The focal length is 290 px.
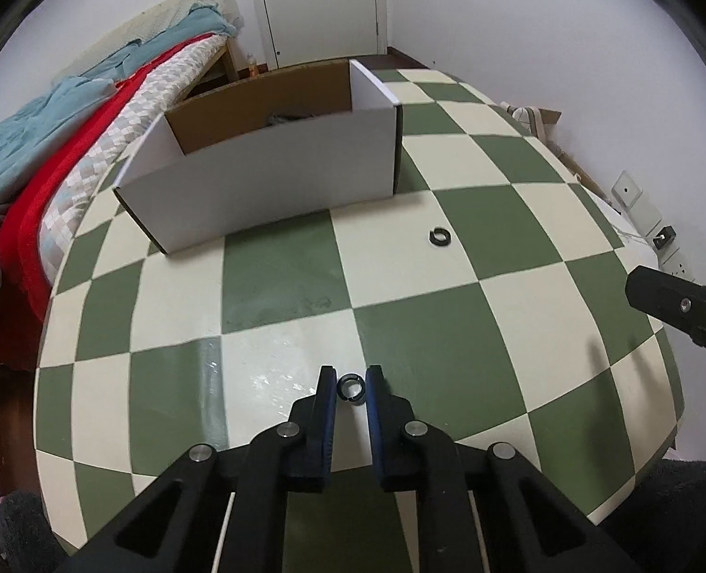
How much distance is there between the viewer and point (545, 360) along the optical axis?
0.130m

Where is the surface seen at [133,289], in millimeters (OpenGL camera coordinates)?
(-166, 0, -169)

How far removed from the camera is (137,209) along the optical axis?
140 millimetres

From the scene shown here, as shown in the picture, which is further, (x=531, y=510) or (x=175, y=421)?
(x=175, y=421)

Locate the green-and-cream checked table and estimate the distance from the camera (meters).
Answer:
(277, 281), 0.164 meters

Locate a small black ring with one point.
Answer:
(350, 386)

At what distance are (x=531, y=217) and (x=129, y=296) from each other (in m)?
0.309

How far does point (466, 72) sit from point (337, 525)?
1585 millimetres

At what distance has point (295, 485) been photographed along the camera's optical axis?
6.0 cm

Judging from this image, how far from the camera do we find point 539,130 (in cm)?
60.1

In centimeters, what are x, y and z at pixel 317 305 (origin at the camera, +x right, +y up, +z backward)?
(-1.9, -1.1, -15.5)

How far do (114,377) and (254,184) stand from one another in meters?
0.159

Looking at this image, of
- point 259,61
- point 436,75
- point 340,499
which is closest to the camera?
point 340,499

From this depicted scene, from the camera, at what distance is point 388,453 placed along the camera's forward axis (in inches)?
2.72

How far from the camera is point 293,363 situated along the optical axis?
13.9 cm

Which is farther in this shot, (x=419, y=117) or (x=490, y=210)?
(x=419, y=117)

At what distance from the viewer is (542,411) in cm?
11.6

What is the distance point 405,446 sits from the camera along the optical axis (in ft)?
0.233

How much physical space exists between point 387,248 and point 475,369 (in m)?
0.087

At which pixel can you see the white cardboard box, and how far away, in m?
(263,188), 0.163 m
